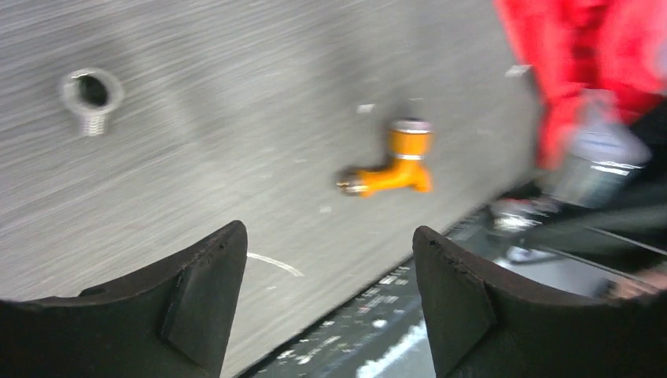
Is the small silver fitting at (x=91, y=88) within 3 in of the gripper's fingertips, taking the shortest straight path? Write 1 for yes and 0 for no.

0

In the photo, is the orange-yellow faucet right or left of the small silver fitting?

Right.

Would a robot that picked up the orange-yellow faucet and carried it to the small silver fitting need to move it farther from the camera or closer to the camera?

Closer.

